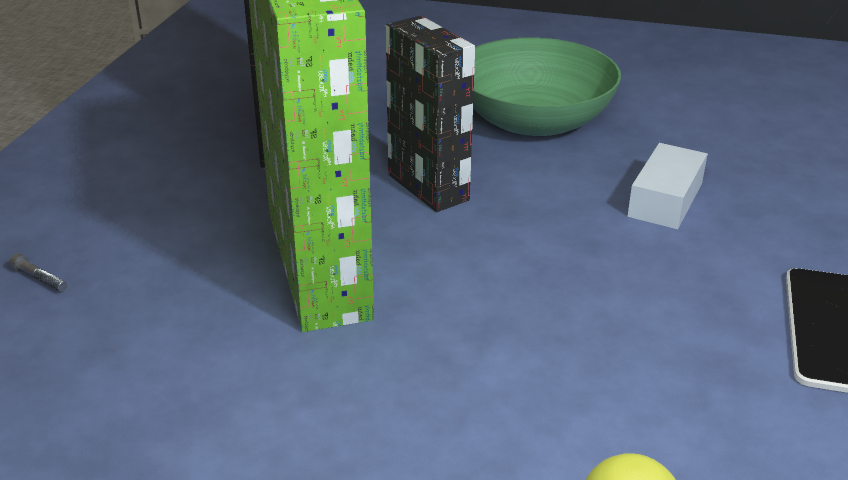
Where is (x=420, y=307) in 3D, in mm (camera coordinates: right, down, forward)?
(-3, 59, 882)

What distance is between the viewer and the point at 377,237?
973 mm

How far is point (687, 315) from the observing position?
87.4 centimetres

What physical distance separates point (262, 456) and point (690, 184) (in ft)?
1.66

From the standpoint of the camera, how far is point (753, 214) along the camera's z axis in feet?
3.32

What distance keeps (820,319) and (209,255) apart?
55.2 centimetres

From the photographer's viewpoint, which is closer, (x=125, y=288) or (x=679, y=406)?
(x=679, y=406)

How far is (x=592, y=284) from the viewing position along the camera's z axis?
0.91 metres

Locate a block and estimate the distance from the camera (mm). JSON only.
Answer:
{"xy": [667, 185], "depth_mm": 986}

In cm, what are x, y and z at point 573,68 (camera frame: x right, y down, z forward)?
(18.1, -20.8, 121.5)

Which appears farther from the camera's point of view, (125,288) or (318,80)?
(125,288)

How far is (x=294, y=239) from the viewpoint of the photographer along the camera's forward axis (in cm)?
79.9

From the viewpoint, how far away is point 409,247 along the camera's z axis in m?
0.96

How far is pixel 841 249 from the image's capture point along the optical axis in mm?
960

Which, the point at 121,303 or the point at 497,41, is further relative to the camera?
the point at 497,41

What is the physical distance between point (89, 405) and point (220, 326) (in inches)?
5.10

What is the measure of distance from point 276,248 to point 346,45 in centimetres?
29.2

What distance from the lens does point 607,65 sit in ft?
3.85

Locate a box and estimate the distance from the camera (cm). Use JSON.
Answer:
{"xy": [429, 111], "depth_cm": 95.9}
